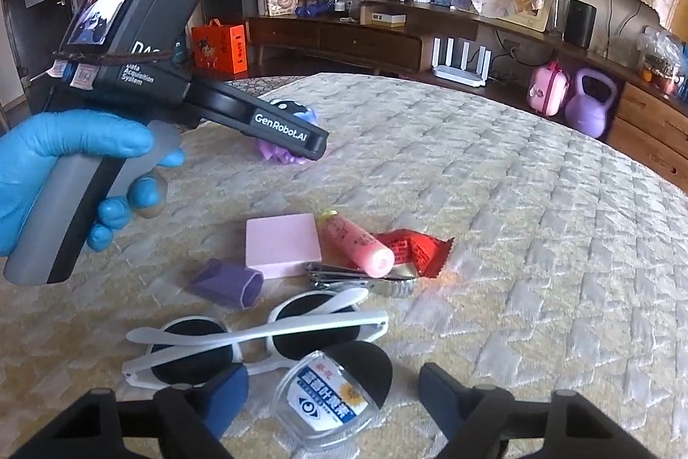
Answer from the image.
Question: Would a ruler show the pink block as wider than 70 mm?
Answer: No.

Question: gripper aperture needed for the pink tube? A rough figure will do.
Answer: ~16 mm.

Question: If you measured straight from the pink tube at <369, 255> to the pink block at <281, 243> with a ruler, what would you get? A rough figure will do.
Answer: ~55 mm.

